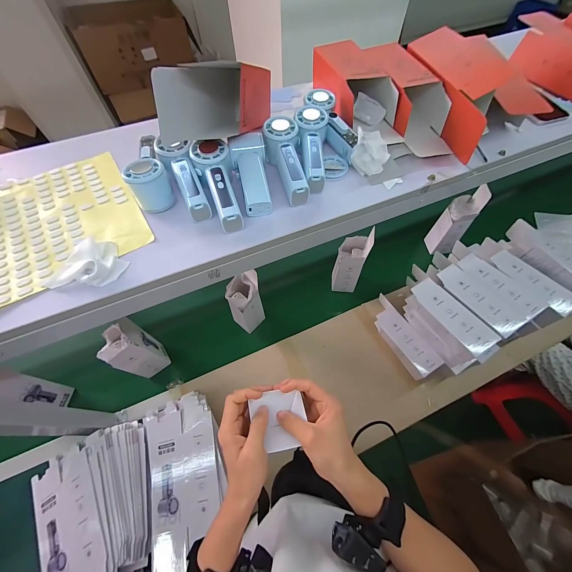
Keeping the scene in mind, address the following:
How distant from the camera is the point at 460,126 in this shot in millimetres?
436

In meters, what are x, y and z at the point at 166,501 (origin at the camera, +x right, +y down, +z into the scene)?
(-0.242, 0.437, 0.532)

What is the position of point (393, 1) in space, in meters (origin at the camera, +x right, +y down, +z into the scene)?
(0.444, -1.172, 1.080)

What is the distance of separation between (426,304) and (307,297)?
1.751 feet

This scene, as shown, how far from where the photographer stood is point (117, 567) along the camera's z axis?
1.524 ft

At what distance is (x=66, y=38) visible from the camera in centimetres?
174.2

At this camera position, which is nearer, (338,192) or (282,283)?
(338,192)

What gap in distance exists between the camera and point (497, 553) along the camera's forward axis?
775 mm

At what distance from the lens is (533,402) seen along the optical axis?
1.084 metres

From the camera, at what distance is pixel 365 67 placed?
46.7 cm

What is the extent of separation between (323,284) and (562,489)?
0.969m

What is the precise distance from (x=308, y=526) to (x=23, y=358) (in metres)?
0.734

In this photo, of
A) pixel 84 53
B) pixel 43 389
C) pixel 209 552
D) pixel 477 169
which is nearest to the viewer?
pixel 209 552

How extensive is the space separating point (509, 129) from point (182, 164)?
24.85 inches

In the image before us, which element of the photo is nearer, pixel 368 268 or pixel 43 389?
pixel 43 389

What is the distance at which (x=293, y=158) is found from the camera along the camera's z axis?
0.408 meters

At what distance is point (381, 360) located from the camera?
29.51 inches

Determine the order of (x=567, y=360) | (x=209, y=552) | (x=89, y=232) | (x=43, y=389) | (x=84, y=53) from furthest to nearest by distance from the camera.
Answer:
1. (x=84, y=53)
2. (x=567, y=360)
3. (x=43, y=389)
4. (x=89, y=232)
5. (x=209, y=552)

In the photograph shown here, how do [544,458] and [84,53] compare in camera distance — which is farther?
[84,53]

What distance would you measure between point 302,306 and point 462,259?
0.594 metres

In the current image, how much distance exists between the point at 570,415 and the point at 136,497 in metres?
1.402

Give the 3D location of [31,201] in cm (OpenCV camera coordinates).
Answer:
(-41.3, -13.8, 42.4)

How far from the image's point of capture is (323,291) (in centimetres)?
107.8
